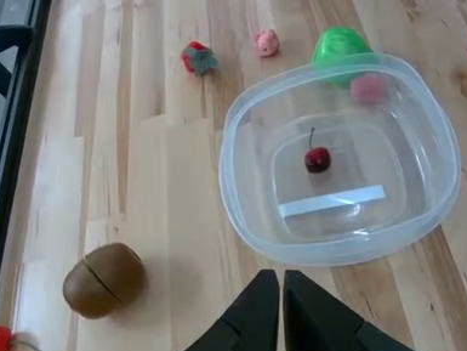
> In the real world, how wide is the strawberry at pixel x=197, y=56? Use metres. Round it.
Around 0.03 m across.
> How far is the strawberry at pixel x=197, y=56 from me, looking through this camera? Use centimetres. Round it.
Estimated at 42 cm.
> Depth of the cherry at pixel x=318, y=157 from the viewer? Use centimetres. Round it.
34 cm.
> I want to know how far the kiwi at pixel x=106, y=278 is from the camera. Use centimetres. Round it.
Around 30 cm.
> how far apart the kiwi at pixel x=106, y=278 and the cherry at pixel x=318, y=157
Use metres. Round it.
It comes to 0.20 m.
